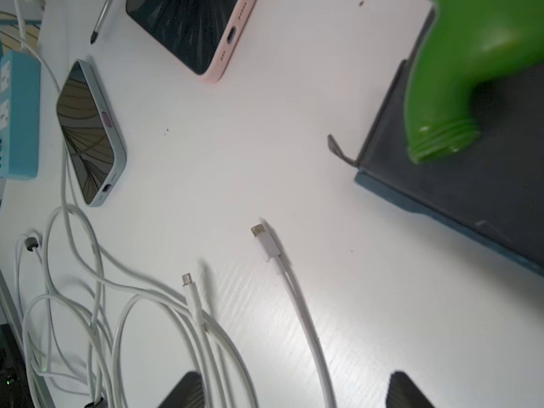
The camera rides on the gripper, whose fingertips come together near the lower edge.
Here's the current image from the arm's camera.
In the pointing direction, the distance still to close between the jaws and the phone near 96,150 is 24.0 cm.
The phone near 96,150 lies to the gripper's left.
